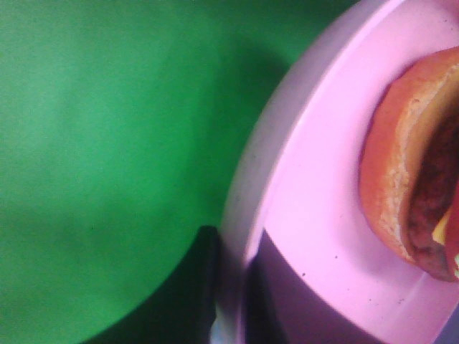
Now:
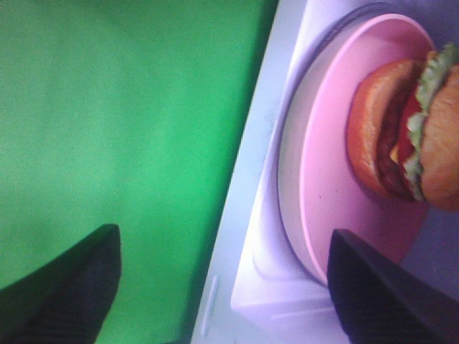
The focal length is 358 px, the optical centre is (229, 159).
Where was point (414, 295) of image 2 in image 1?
on the gripper
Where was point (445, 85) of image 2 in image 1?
out of view
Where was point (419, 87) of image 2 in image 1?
out of view
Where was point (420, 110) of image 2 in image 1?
out of view
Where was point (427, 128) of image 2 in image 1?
out of view
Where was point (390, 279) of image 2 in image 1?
on the gripper
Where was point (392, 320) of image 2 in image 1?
on the gripper
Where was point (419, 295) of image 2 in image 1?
on the gripper
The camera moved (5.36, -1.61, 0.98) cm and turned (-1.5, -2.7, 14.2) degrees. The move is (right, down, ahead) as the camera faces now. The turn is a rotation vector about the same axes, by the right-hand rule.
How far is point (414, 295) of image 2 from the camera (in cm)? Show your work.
In image 1: it moves with the camera, so can't triangulate
Estimated depth ≈ 8.2 cm
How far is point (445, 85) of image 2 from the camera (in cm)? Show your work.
In image 1: out of view, so can't triangulate
Estimated depth ≈ 23.0 cm
